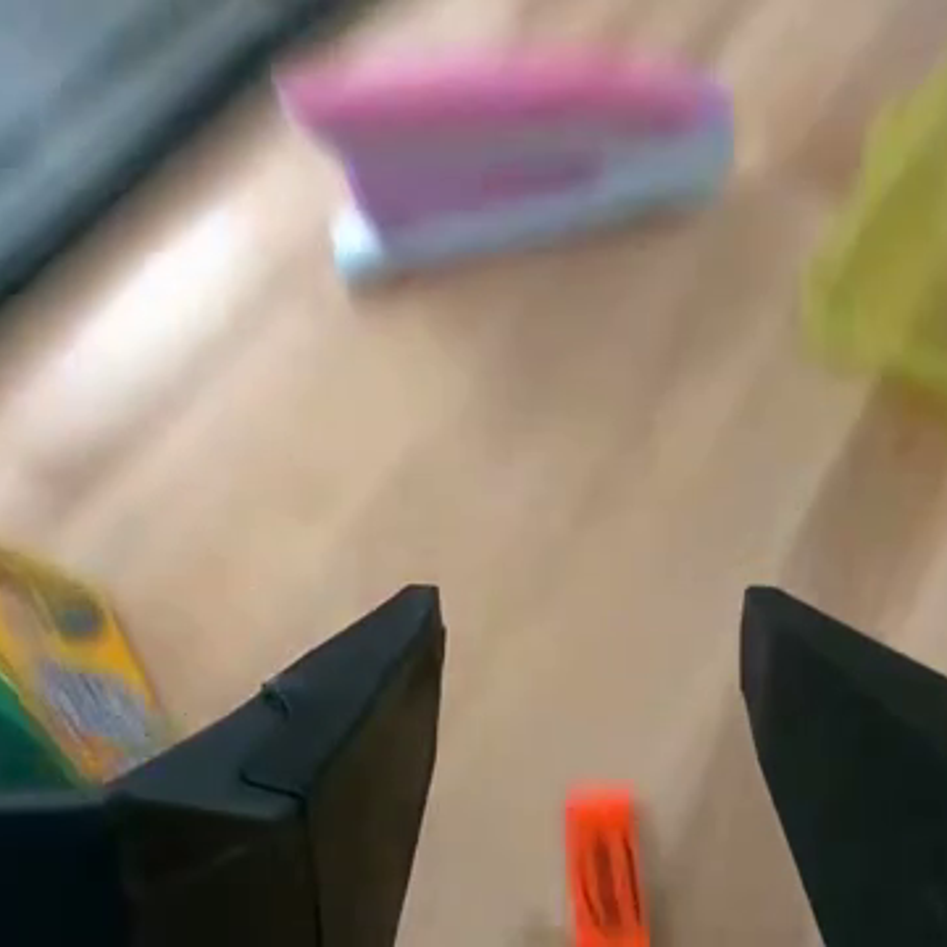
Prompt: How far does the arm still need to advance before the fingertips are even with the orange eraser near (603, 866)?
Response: 3.7 inches or so.

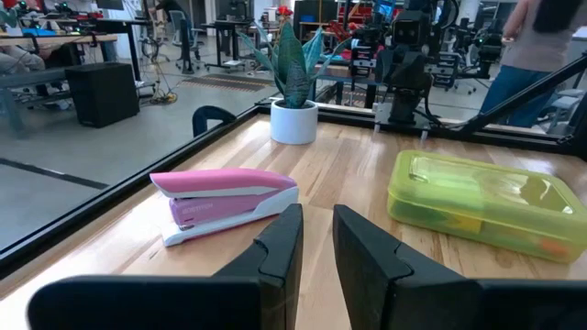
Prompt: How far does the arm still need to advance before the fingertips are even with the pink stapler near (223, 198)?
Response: 8.0 inches or so.

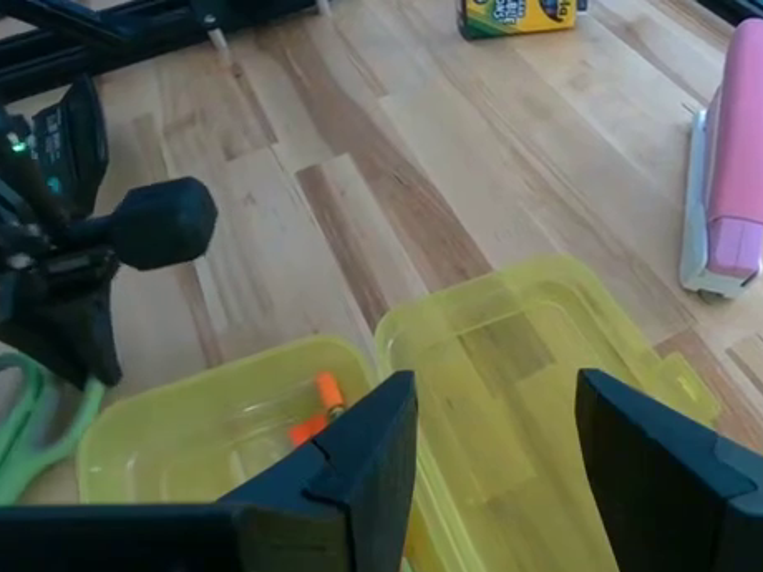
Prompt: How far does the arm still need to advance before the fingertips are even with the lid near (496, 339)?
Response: 7.9 inches or so.

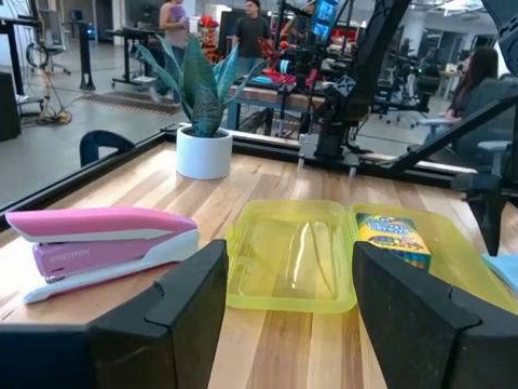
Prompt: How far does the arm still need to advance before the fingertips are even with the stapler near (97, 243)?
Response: 7.4 inches or so.

